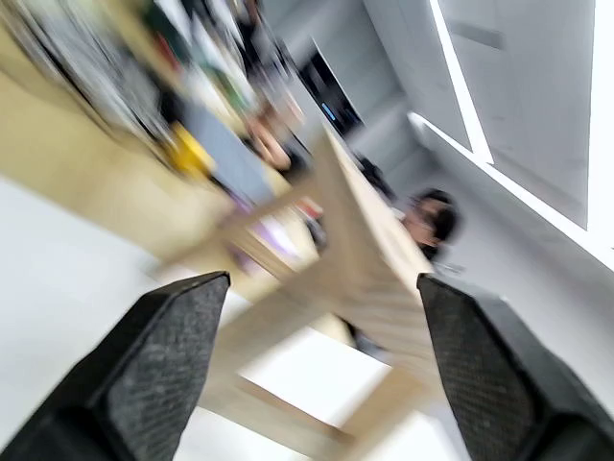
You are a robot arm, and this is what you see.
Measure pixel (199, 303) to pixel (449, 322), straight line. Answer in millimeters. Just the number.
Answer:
67
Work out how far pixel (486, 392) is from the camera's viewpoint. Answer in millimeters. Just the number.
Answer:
61
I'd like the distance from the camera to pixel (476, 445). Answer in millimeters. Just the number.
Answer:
64
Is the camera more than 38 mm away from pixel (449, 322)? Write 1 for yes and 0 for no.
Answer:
1
